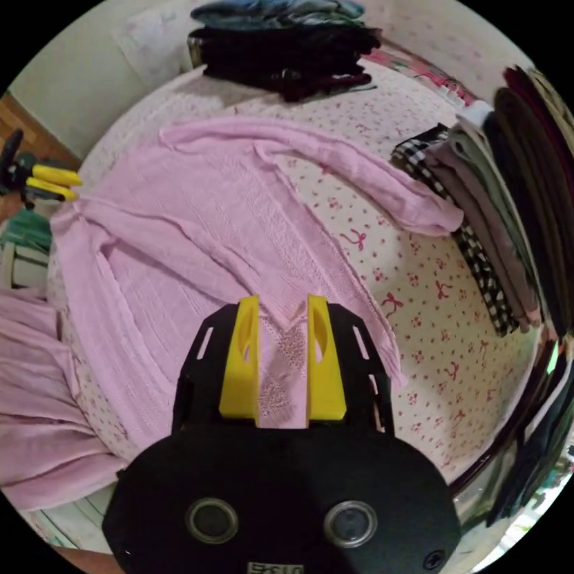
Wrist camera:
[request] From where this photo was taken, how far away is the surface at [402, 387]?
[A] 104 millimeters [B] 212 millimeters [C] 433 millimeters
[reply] B
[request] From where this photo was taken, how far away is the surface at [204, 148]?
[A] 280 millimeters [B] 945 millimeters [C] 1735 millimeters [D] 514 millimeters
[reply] A
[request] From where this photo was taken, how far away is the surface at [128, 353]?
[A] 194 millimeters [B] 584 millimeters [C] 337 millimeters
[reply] A
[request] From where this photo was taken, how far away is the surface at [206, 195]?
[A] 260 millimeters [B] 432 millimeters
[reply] A
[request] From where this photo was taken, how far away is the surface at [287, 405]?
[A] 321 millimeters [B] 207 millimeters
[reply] B
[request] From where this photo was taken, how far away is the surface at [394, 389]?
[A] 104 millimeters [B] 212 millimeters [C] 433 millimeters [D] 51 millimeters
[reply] B
